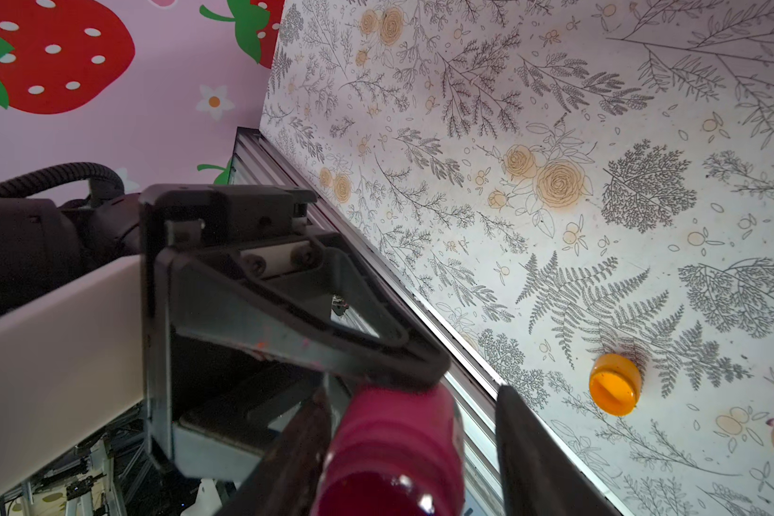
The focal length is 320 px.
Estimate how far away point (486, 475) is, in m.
0.344
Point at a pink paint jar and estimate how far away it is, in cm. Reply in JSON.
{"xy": [395, 451], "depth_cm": 7.1}
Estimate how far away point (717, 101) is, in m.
0.212
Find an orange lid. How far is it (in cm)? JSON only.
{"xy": [616, 380], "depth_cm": 23.5}
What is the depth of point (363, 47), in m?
0.410
